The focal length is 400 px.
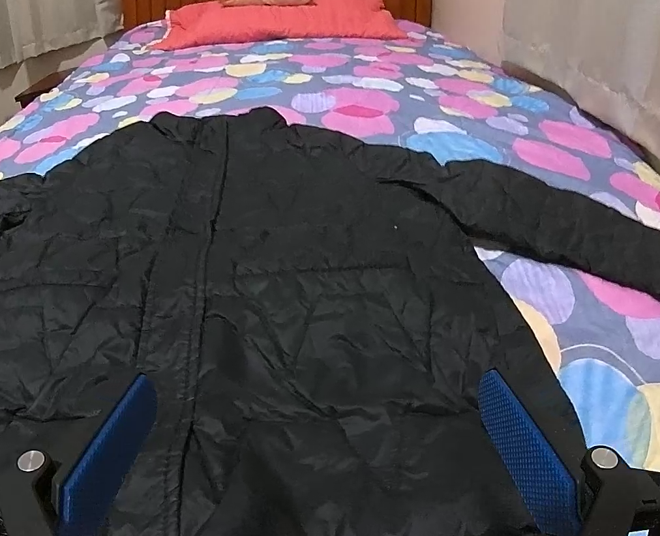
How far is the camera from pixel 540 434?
0.077 metres

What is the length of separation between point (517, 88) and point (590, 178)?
1.522 feet

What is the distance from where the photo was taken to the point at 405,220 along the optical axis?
14.42 inches

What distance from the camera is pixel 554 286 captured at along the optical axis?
1.099 feet

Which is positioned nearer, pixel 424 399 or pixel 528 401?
pixel 528 401

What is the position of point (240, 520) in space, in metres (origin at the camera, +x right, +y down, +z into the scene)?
(-0.041, 0.118, 0.158)

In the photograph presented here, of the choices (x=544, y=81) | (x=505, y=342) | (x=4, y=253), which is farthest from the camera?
(x=544, y=81)

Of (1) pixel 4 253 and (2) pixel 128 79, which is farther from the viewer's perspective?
(2) pixel 128 79

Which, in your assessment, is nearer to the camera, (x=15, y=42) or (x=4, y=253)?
(x=4, y=253)

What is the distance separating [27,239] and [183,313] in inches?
8.55

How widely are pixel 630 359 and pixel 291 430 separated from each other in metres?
0.290

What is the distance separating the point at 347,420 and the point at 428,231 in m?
0.199

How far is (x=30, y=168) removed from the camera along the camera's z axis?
50.6cm

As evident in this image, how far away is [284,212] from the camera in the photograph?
0.375 m

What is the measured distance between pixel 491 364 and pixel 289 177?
28.9 centimetres

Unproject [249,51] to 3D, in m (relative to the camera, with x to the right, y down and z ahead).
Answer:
(-0.242, -0.661, 1.078)

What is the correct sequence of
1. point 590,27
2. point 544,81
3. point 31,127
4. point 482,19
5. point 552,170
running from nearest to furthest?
point 552,170 < point 590,27 < point 31,127 < point 544,81 < point 482,19

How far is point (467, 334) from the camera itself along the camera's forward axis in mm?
260

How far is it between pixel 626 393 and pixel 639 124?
58.4 centimetres

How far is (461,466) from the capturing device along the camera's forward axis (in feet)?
0.618

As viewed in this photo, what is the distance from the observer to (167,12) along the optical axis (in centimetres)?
137.6

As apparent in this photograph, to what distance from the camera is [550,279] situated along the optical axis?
1.121 ft

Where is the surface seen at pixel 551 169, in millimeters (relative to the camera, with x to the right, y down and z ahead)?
(323, -142, 507)
